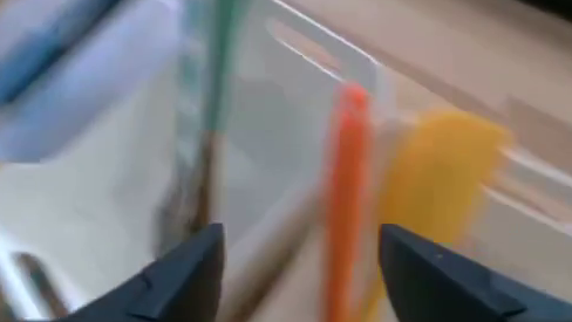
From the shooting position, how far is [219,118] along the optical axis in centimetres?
22.4

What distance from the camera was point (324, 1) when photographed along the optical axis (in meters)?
0.311

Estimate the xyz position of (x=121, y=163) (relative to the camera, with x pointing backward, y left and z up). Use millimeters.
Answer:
(-251, 111, -2)

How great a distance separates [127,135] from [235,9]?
0.339 feet

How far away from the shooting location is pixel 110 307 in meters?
0.059

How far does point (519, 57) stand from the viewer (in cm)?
25.6

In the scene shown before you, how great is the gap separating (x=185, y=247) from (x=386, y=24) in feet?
0.843

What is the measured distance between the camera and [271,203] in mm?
240

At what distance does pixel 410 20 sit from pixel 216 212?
199mm

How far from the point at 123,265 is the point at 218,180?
83 mm

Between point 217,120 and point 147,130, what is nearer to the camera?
point 217,120

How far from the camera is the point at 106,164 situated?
24.2cm

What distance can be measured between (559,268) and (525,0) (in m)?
0.186

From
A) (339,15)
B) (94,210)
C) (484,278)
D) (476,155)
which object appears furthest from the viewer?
(339,15)

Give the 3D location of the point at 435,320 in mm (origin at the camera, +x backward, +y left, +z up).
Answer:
(-78, -31, -33)

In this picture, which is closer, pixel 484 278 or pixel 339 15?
pixel 484 278

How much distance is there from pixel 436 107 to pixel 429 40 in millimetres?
57

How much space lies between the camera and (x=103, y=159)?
0.781ft

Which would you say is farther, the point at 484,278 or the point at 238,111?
the point at 238,111

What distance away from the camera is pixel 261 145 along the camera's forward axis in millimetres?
262

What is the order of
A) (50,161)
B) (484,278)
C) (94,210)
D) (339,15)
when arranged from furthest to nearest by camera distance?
(339,15) > (94,210) > (50,161) > (484,278)

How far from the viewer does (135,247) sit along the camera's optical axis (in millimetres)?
248

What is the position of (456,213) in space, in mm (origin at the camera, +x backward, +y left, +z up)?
(-148, -66, -20)
